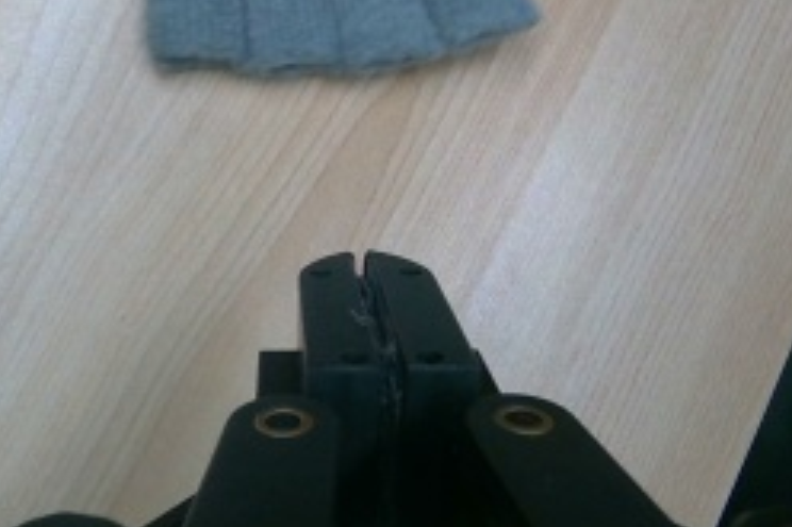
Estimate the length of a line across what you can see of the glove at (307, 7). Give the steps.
Real size ~ 9.6 cm
Edge pixels: (148, 7), (534, 7)
Size in the image = 534 - 148 = 386 px
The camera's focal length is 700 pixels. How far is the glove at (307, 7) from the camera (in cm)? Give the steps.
Distance from the camera = focal length * real size / size in the image = 700 * 9.6 / 386 = 17.4 cm
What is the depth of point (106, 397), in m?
0.159
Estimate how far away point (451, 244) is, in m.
0.171
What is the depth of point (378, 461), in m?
0.088
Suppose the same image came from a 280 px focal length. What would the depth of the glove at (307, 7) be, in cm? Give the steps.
Distance from the camera = focal length * real size / size in the image = 280 * 9.6 / 386 = 7.0 cm
